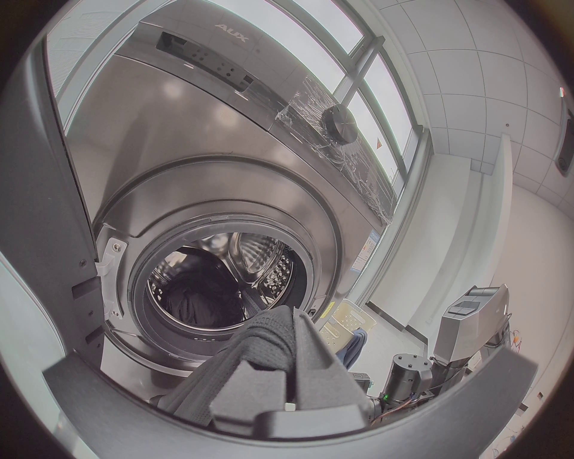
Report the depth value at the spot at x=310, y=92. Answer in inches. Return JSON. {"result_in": 6.3}
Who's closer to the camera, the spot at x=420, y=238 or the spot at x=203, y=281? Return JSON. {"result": "spot at x=203, y=281"}
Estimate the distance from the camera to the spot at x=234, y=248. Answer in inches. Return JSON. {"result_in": 19.7}
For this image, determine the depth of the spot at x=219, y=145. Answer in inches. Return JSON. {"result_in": 5.6}
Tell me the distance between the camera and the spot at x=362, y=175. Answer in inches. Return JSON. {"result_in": 9.8}
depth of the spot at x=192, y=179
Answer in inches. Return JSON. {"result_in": 5.7}
